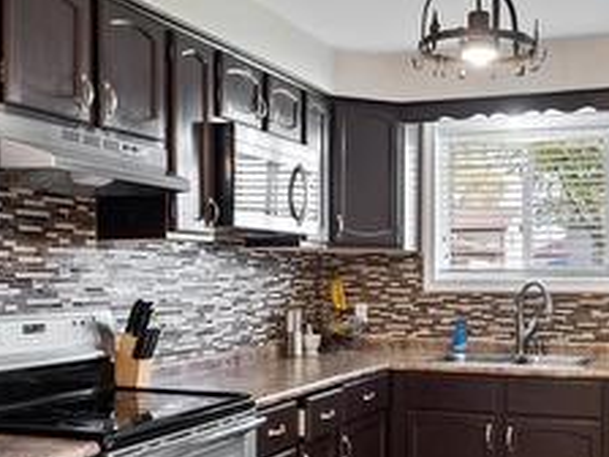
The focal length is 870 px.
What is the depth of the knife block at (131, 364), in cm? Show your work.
Edge pixels: (127, 333), (127, 387)
Physical span ≈ 19.6 cm
Span in the image = 387 - 333 = 54 px
Distance from the camera = focal length · physical span / span in the image = 870 · 19.6 / 54 = 315.8 cm
